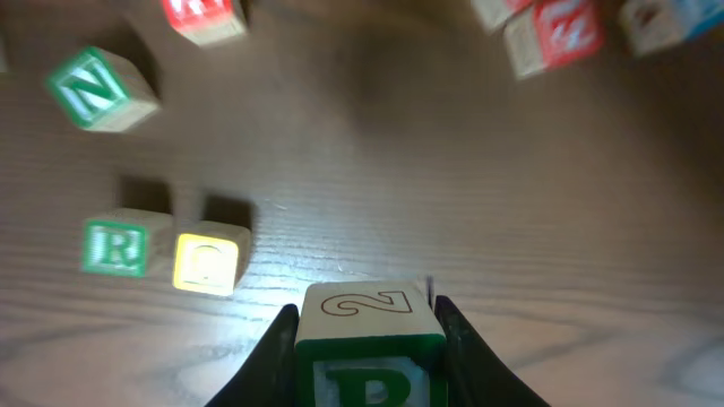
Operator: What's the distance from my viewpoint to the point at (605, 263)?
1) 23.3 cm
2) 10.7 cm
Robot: 1) 23.3 cm
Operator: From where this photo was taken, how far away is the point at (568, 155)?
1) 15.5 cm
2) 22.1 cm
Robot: 2) 22.1 cm
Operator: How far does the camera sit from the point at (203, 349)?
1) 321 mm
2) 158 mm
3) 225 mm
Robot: 3) 225 mm
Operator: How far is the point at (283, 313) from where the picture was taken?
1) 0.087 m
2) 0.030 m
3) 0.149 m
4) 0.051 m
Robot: 1) 0.087 m
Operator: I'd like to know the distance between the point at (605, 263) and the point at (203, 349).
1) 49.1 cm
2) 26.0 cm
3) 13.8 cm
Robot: 2) 26.0 cm
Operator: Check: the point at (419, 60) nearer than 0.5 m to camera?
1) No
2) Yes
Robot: 2) Yes
